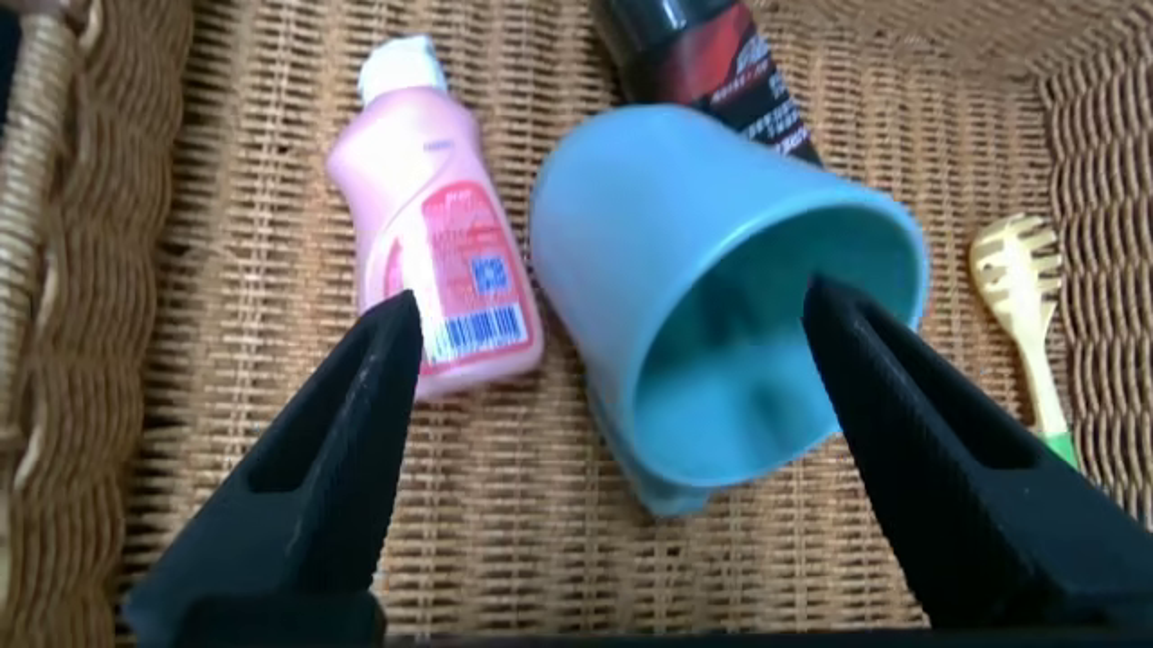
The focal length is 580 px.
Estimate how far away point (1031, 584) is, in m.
0.065
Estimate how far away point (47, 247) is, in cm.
13.0
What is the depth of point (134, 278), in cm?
16.7
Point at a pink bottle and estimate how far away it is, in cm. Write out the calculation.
Position in the image: (438, 251)
Endpoints: (369, 59), (472, 383)
Span in pixels = sqrt((472 - 369)^2 + (383 - 59)^2) = 340 px
Physical span: about 11.1 cm
Depth = focal length * physical span / span in pixels = 580 * 11.1 / 340 = 18.9 cm
